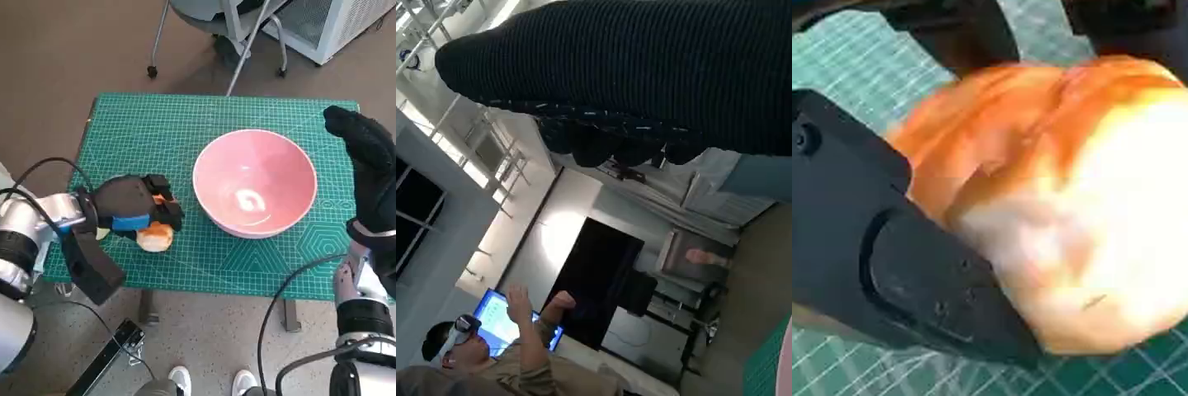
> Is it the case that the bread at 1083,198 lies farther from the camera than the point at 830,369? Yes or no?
no
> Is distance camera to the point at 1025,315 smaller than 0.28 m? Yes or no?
yes
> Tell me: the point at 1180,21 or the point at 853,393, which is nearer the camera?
The point at 1180,21 is in front.
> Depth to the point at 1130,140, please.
It's roughly 0.110 m from the lens.
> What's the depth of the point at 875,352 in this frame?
0.201 m or so.
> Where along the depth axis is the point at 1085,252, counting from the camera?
I'd estimate 0.110 m.
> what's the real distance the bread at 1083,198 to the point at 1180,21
~0.045 m
